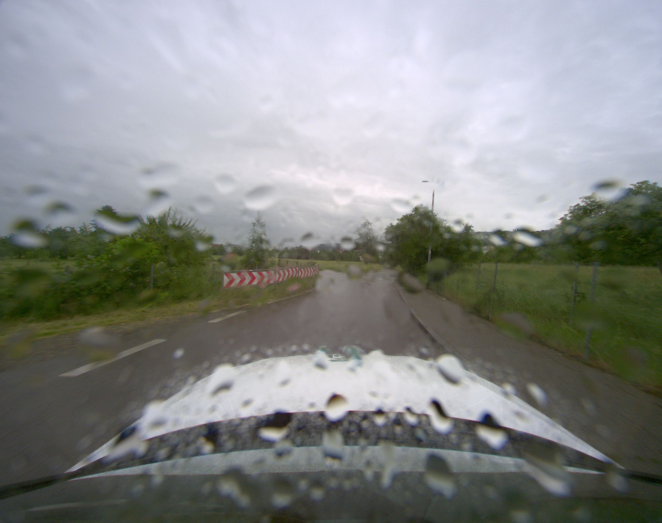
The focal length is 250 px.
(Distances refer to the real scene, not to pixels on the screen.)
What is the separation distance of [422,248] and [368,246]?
33137mm

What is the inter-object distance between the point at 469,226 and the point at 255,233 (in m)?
17.7

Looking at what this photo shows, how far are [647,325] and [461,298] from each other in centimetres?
427

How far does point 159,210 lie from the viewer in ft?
78.6

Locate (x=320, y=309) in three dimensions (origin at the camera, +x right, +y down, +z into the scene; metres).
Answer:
(-0.49, 1.58, 8.03)

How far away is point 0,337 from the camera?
4.95 meters

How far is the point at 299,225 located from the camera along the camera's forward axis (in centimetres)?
3461

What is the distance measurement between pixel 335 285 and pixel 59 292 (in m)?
12.2

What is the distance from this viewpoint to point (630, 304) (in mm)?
5849

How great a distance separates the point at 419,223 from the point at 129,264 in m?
20.6

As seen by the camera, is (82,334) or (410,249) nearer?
(82,334)

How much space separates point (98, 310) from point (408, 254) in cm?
1987

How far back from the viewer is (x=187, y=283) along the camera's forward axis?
30.9 ft

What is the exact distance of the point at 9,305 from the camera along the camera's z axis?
5.94 meters

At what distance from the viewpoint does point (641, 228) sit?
6.26 meters

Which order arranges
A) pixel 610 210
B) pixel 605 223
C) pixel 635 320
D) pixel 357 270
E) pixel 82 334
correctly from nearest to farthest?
1. pixel 635 320
2. pixel 82 334
3. pixel 605 223
4. pixel 610 210
5. pixel 357 270

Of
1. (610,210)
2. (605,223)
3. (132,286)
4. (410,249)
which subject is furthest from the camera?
(410,249)

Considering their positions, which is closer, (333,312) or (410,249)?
(333,312)

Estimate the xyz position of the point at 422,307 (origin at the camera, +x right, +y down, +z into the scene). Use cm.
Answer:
(281, 150, 802)

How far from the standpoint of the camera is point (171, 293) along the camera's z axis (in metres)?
8.28

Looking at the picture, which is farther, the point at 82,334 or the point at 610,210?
the point at 610,210

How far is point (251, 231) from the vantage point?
23487mm

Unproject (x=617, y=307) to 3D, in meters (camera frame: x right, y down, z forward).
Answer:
(5.56, 0.92, 4.88)
